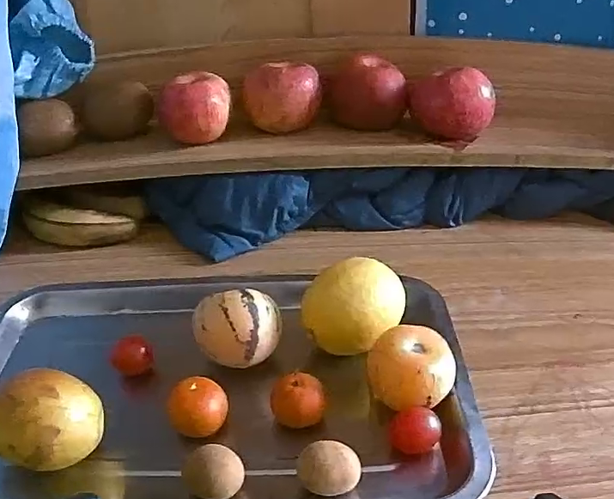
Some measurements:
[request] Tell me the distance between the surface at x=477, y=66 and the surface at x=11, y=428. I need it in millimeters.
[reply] roughly 480 mm
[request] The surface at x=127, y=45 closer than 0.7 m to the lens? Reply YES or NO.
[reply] YES
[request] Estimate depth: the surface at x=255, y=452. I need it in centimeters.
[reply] roughly 32.0 cm
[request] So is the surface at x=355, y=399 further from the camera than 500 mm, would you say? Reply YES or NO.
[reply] NO
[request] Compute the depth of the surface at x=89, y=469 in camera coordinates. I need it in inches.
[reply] roughly 12.1 in
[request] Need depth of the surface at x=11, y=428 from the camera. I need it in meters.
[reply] roughly 0.281 m
